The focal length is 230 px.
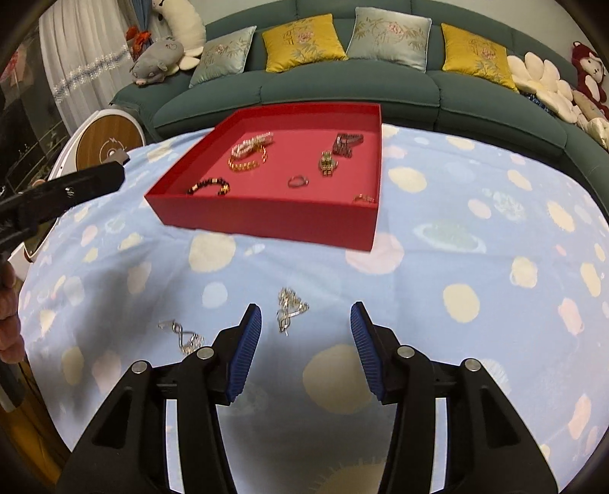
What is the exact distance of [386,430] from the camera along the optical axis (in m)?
0.103

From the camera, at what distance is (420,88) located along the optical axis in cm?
62.9

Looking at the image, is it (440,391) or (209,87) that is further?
(209,87)

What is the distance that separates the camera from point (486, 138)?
0.642m

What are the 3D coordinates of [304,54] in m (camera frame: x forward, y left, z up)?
(0.873, 0.000, 0.958)

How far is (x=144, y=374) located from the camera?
0.058 meters

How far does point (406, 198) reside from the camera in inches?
8.76

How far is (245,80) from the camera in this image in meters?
0.870

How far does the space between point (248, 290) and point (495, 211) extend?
0.268 meters

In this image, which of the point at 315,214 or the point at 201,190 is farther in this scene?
the point at 201,190

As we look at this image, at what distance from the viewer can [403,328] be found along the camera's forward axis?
14.4cm

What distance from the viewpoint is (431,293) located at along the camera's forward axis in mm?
156

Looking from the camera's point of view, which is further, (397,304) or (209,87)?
(209,87)

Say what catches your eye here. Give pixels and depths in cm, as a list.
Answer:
- green sofa (381,87): 66.6 cm

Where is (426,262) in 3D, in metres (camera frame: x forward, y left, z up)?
(0.173, -0.099, -0.013)

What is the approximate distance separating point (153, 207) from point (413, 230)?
27.3 cm

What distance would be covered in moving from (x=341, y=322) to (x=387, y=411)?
2.77 inches

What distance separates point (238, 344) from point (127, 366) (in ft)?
0.524
